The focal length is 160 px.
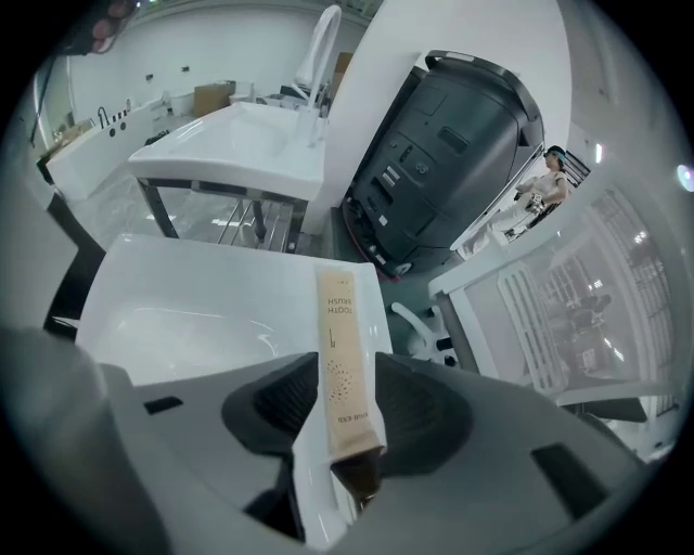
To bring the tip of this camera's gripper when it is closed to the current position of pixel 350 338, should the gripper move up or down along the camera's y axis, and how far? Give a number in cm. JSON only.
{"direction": "down", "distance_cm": 2.4}

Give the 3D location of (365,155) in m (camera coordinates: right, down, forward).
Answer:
(0.109, -0.660, 0.788)

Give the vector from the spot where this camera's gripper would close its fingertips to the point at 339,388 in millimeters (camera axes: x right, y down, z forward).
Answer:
(0, 71, 49)

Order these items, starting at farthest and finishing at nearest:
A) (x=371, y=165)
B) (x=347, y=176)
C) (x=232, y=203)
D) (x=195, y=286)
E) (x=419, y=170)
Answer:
(x=232, y=203), (x=347, y=176), (x=371, y=165), (x=419, y=170), (x=195, y=286)

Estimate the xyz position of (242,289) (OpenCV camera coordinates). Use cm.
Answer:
(-12.0, 1.8, 17.0)

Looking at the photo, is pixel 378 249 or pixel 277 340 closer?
pixel 277 340

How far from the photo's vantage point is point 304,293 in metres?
0.197

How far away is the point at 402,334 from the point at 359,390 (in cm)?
65.9

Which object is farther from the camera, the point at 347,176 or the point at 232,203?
the point at 232,203

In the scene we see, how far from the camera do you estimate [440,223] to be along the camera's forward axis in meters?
0.618

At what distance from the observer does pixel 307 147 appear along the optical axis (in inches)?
15.29

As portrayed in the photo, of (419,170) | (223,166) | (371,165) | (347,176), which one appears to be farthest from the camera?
(347,176)

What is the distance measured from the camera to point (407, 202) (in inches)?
24.99

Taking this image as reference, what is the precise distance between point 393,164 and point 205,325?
836 mm

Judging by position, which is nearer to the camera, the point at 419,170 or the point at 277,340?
the point at 277,340

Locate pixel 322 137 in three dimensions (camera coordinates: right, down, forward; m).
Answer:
(-0.073, -0.422, 0.414)

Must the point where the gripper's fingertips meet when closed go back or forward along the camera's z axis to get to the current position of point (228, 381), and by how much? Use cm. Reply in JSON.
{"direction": "back", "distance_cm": 5.3}

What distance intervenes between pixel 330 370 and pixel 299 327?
0.058m

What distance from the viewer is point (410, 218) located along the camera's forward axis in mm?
649

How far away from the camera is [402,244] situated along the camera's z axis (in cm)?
73.5

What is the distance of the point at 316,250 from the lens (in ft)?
3.766

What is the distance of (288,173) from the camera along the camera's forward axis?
0.893 ft

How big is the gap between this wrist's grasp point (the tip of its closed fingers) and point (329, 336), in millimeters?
78

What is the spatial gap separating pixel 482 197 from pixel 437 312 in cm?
64.2

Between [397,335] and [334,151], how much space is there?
3.236 ft

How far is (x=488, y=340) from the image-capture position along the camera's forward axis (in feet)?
0.998

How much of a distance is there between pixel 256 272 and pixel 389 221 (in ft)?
2.224
